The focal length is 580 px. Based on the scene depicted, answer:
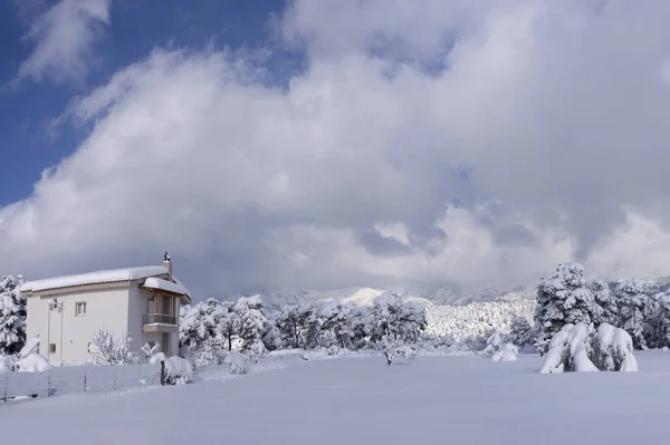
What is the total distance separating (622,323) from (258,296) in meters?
32.7

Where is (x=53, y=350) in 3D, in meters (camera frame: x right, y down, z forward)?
(-15.98, 7.28, 32.97)

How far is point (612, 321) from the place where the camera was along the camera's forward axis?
47.8 meters

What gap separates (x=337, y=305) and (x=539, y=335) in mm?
21990

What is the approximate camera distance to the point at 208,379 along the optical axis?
85.2 ft

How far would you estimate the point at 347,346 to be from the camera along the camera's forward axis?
61.3m

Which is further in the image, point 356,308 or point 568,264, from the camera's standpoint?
point 356,308

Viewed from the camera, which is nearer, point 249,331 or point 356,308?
point 249,331

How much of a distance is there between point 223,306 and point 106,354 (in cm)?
2993

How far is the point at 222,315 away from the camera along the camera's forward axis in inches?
2103

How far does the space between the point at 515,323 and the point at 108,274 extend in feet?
138

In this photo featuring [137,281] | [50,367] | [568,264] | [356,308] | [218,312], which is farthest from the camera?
[356,308]

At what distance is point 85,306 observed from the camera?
3309 cm

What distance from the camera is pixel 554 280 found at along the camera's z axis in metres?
44.9

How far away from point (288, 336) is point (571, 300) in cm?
3032

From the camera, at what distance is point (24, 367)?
19.7 m

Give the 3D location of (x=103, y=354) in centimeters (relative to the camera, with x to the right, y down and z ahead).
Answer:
(-1040, 592, 2612)

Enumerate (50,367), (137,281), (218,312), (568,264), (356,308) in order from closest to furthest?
1. (50,367)
2. (137,281)
3. (568,264)
4. (218,312)
5. (356,308)

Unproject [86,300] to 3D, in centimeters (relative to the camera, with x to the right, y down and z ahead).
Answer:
(-1405, 442, 3291)

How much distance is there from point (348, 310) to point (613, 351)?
4325 centimetres

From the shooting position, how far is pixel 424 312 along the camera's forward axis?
6244cm

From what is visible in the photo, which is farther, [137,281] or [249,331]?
[249,331]

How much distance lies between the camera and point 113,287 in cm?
3222
